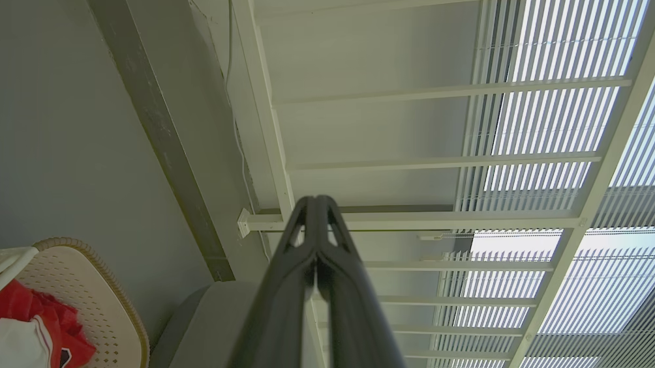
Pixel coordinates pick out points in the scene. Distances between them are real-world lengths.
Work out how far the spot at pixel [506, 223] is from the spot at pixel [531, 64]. Best guess: 432 mm.
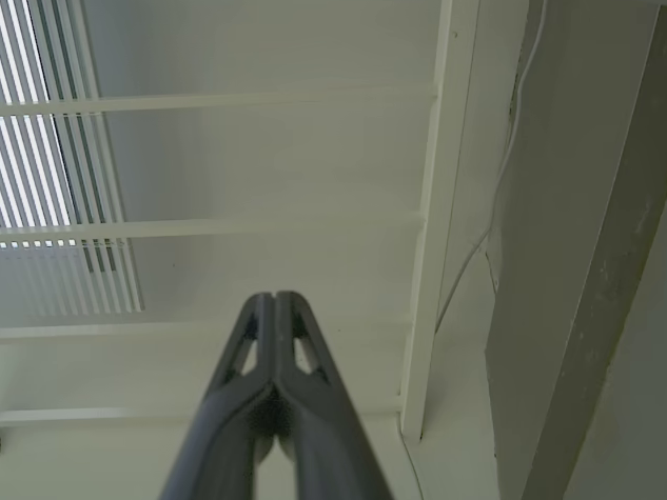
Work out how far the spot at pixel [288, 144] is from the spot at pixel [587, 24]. Best guess: 509 mm.
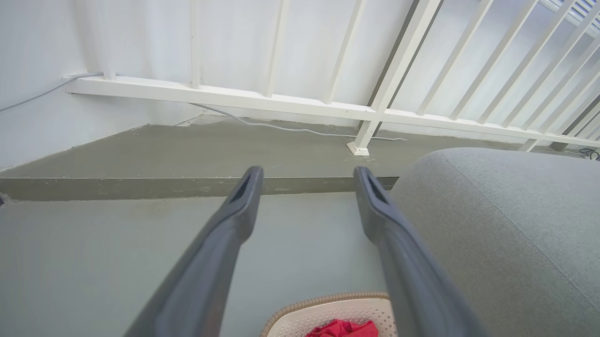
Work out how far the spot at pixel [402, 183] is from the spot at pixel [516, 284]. Best guess: 292 mm.
